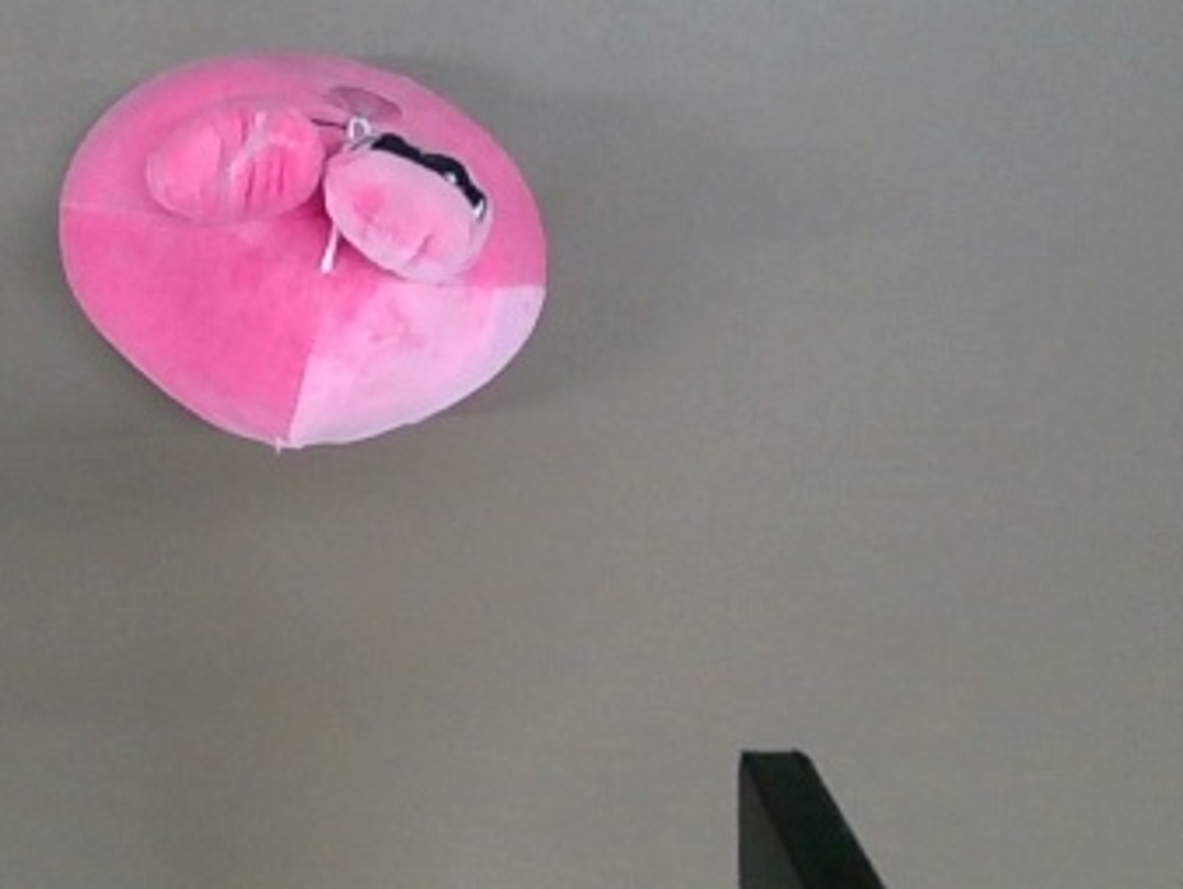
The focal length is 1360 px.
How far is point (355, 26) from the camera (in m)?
0.58
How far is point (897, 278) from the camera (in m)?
0.60
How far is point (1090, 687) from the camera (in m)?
0.64
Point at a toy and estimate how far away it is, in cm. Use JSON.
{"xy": [302, 239], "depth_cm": 45.4}
